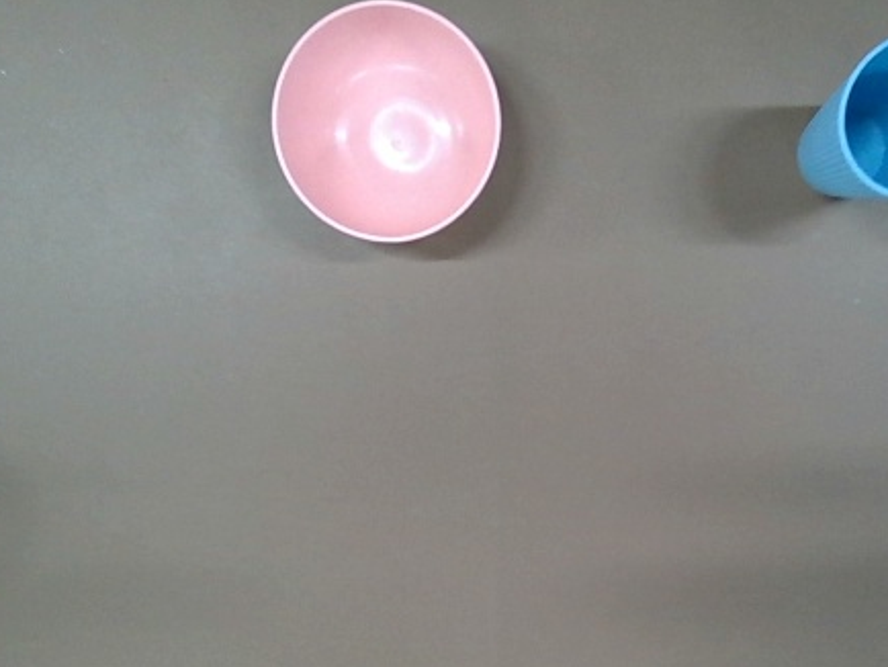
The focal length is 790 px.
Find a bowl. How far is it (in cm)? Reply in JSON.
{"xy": [385, 119], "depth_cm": 50.3}
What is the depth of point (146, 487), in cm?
57.0
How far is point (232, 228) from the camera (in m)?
0.533
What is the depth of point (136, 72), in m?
0.517
